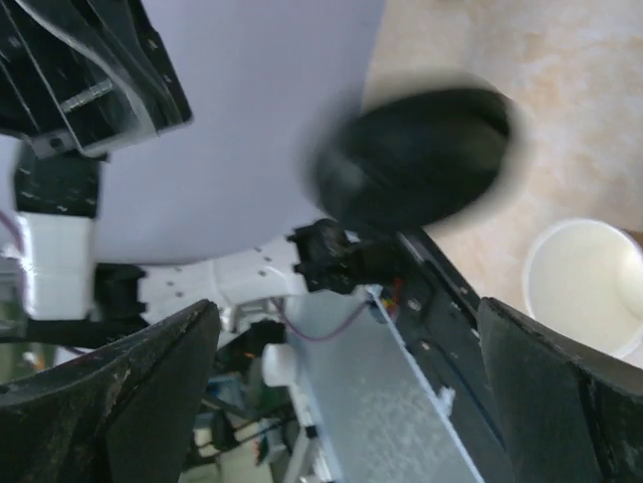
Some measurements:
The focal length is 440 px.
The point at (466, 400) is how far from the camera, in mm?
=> 472mm
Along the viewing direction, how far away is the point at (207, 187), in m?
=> 0.809m
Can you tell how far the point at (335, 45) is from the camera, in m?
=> 0.721m
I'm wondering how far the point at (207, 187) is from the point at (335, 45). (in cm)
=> 33.3cm
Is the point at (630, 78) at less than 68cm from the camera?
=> Yes
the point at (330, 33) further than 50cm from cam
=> Yes
